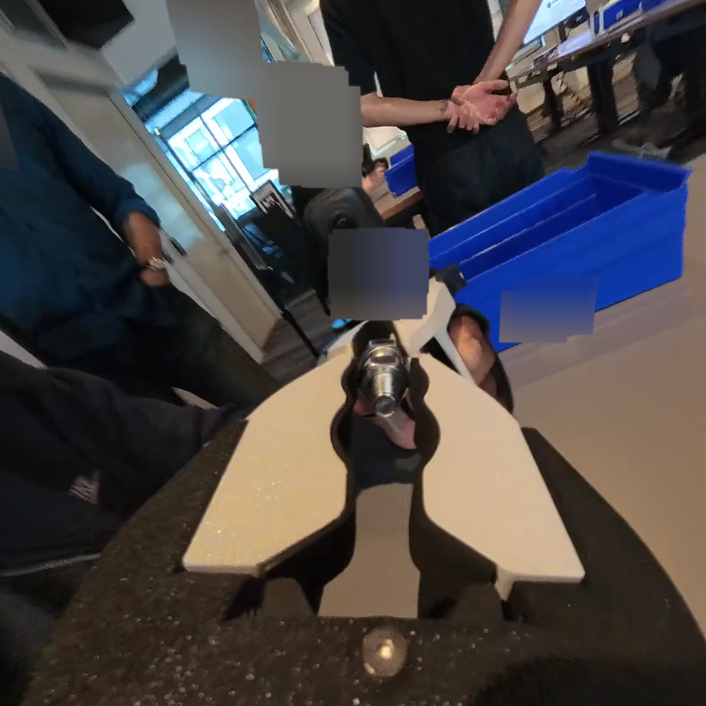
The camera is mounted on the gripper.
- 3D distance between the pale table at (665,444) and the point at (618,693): 0.28 metres
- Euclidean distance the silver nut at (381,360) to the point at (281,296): 5.09 metres
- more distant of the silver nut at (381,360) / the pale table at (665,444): the pale table
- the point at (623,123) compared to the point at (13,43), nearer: the point at (13,43)
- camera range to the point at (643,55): 2.84 metres
